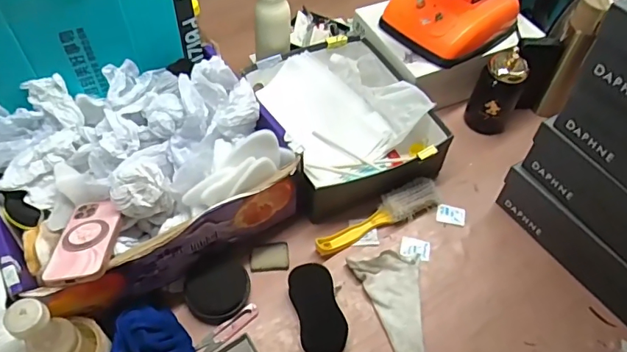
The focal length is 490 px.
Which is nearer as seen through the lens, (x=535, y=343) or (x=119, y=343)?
(x=119, y=343)

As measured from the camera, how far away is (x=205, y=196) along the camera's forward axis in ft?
2.029

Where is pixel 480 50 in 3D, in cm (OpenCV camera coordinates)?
(29.5, -22.2, 87.4)

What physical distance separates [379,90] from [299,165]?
25.0 cm

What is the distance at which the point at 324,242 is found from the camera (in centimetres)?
75.5

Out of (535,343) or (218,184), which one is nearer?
(218,184)

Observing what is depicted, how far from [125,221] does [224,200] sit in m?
0.141

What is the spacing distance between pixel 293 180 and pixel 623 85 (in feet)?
1.410

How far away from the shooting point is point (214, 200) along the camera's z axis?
0.635 m

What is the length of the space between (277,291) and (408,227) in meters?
0.238

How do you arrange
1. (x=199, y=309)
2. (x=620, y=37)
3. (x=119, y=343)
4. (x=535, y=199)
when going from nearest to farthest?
(x=620, y=37) → (x=119, y=343) → (x=199, y=309) → (x=535, y=199)

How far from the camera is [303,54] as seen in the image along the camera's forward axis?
3.000 ft

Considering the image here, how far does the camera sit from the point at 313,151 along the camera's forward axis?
877 millimetres

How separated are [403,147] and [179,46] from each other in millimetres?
413

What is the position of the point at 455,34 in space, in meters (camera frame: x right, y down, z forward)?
(0.237, -0.238, 0.831)

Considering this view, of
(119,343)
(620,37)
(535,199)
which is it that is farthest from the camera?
(535,199)

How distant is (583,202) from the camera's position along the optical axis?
677 mm

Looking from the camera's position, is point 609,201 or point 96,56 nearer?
point 609,201

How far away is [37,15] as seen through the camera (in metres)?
0.639

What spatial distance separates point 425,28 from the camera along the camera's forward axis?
0.859m

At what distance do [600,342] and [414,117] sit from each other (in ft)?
1.400

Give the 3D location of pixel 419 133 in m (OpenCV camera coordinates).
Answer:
(0.183, -0.073, 0.848)

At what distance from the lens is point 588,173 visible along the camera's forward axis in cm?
65.5
